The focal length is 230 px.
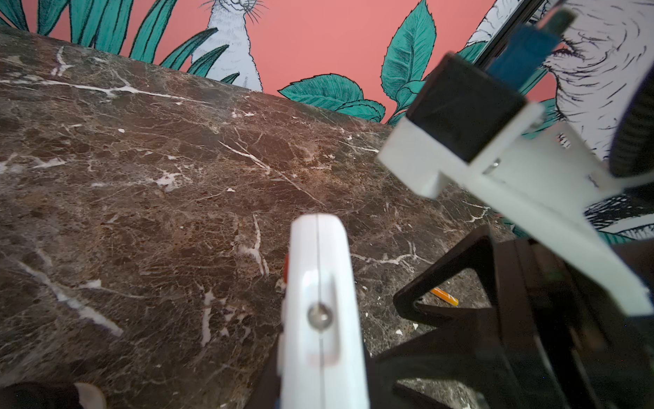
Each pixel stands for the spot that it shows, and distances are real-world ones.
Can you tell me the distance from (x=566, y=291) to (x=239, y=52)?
52.3cm

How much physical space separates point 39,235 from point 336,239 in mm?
234

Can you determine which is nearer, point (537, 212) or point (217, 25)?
point (537, 212)

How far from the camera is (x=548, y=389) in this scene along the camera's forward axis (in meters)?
0.066

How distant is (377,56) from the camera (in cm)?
56.2

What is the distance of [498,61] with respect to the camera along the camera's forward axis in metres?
0.081

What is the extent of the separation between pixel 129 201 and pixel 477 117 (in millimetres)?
272

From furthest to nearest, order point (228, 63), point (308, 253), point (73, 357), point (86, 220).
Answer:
point (228, 63) > point (86, 220) > point (73, 357) > point (308, 253)

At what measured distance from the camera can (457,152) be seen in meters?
0.088

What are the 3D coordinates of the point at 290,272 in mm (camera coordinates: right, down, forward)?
(-12, 20, 75)

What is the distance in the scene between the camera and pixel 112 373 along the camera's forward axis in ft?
0.476

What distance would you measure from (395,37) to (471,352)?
632 mm

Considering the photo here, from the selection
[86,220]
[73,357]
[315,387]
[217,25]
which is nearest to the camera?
[315,387]

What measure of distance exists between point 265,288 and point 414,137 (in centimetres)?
18.8

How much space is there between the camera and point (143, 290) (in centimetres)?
17.8

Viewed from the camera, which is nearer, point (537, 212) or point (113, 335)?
point (537, 212)

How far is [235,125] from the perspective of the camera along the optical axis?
356 millimetres

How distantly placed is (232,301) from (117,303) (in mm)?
80

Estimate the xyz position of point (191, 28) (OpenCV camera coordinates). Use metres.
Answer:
(-0.228, -0.277, 0.380)

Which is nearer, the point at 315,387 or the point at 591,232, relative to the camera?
the point at 315,387

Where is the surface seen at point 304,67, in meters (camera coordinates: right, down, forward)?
(-0.049, -0.281, 0.507)

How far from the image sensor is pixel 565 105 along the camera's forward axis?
0.565m

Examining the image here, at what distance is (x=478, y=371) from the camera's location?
0.078 metres
